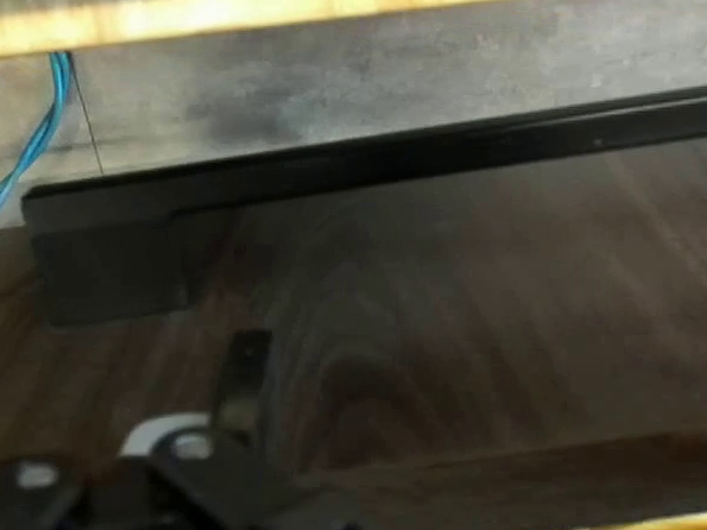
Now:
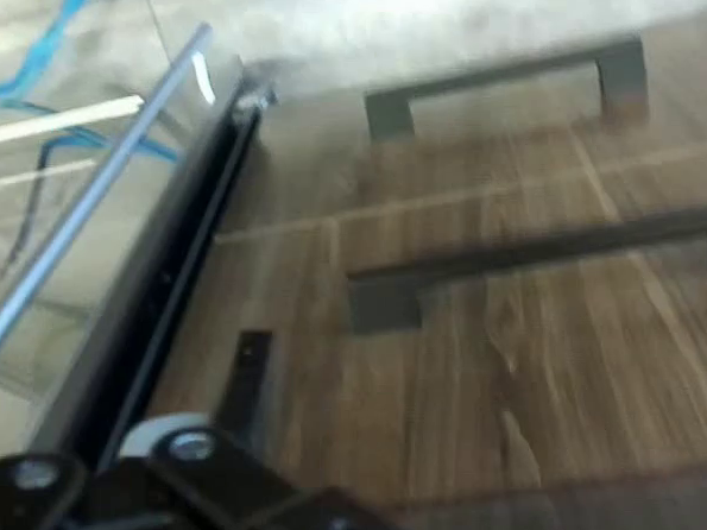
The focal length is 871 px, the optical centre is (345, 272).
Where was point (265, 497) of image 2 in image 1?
on the gripper
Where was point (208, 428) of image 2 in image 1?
on the gripper
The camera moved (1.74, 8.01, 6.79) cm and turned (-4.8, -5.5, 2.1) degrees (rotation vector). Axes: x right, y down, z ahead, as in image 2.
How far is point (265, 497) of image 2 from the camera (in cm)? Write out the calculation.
Same point in image 1: it moves with the camera, so can't triangulate
Depth ≈ 10.1 cm
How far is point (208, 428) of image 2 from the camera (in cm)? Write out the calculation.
Same point in image 1: it moves with the camera, so can't triangulate
Depth ≈ 12.0 cm
